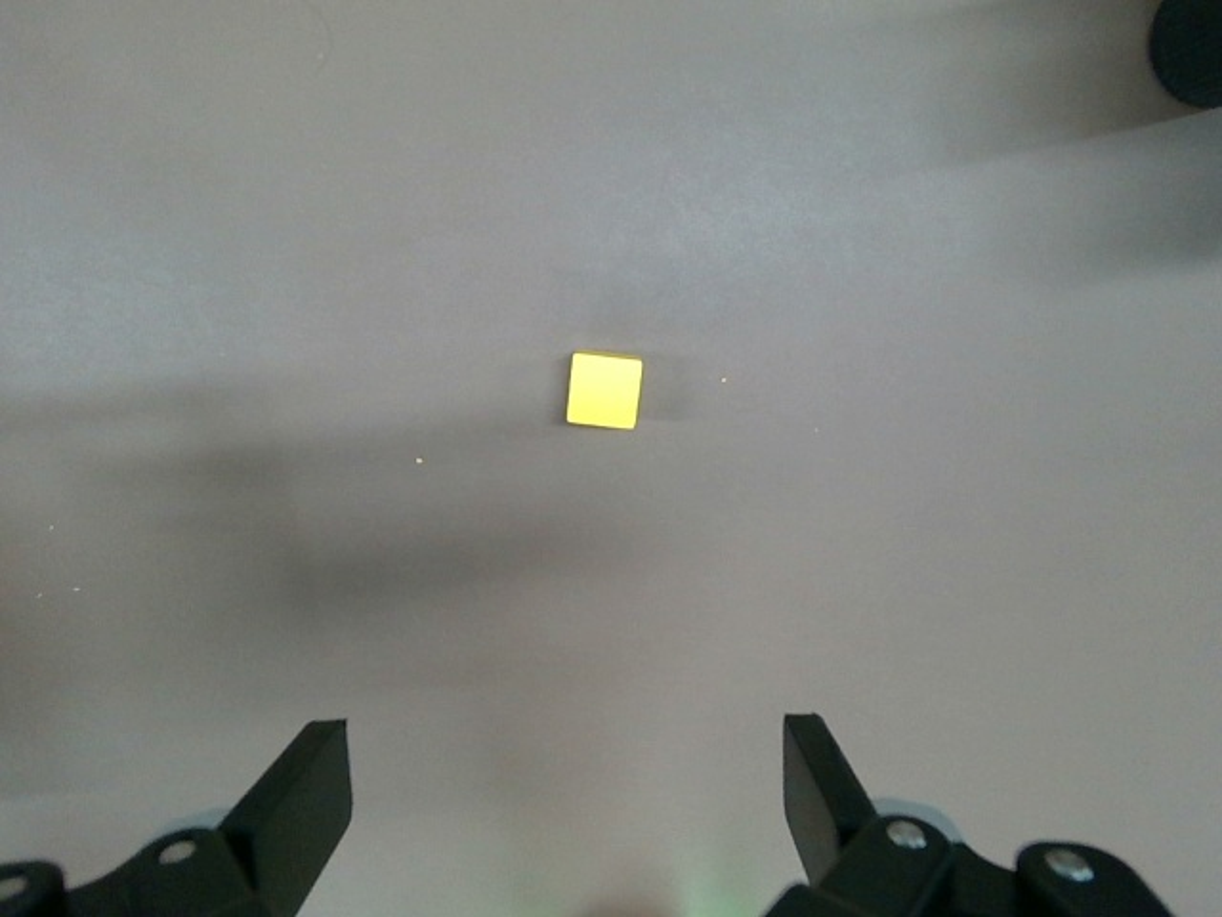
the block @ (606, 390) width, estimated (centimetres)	5
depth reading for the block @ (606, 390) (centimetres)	52
